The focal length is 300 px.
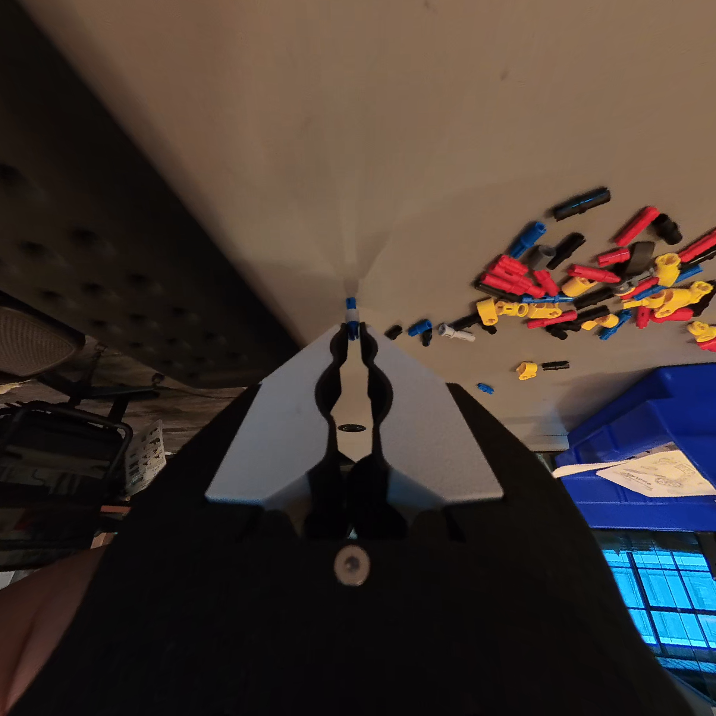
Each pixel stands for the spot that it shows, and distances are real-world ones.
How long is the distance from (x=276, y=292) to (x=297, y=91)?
8.8 centimetres

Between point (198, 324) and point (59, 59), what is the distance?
0.095 meters

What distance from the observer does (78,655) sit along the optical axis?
0.142 ft

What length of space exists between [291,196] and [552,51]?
8.4 centimetres

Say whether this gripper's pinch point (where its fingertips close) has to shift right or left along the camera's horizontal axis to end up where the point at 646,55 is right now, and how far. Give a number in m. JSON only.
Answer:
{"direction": "right", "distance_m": 0.074}

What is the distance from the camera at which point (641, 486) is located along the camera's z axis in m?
0.313

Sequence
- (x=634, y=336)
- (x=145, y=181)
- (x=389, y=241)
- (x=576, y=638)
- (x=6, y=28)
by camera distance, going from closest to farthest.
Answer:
(x=576, y=638), (x=6, y=28), (x=145, y=181), (x=389, y=241), (x=634, y=336)

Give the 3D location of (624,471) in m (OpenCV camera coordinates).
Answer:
(0.270, 0.115, 0.305)

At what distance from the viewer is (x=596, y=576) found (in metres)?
0.051

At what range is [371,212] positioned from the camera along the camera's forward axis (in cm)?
11.6

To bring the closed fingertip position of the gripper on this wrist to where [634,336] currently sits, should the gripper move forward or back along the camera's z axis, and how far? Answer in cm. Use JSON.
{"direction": "forward", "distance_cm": 3.3}

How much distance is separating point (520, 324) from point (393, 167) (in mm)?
122

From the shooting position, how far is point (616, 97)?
0.273ft

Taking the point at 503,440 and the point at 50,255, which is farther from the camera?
the point at 50,255

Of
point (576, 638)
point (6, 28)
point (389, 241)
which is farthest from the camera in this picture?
point (389, 241)

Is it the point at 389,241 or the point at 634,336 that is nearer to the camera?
the point at 389,241

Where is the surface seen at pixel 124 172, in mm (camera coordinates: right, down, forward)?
(-73, -58, 94)

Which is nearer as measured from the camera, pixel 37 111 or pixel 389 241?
pixel 37 111

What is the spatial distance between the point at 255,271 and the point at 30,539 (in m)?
1.814

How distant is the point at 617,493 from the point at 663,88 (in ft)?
1.318

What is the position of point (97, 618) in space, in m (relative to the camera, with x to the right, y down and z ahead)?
(-0.041, 0.041, 0.047)

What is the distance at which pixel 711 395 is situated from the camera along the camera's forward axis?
198 millimetres

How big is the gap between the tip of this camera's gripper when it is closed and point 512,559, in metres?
0.115

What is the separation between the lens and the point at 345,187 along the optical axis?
108mm

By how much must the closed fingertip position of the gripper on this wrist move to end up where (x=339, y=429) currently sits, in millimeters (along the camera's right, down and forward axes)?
(-22, 104, 222)

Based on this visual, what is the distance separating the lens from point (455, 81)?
0.266ft

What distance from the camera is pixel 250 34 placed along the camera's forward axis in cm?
7.4
